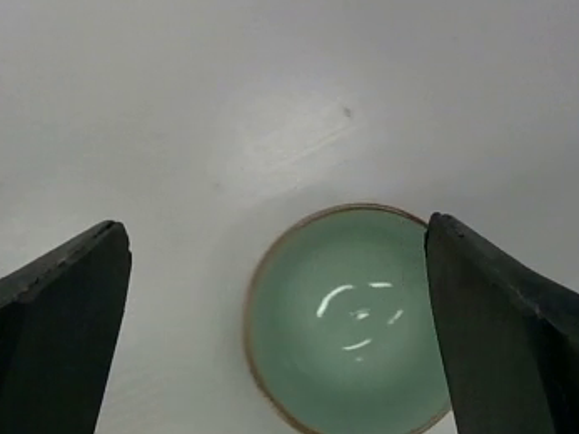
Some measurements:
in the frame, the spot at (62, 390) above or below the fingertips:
below
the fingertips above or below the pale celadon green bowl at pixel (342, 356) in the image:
above
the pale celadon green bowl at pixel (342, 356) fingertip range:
23.8 centimetres
